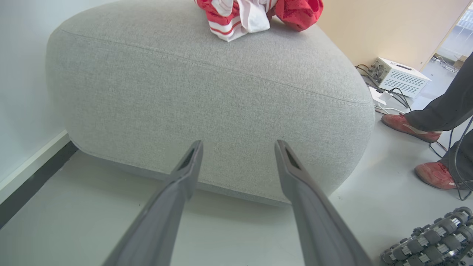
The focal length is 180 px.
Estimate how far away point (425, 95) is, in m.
1.25
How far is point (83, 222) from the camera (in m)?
0.33
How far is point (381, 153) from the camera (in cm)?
68.3
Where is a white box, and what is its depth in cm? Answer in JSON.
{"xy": [399, 75], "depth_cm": 110.1}
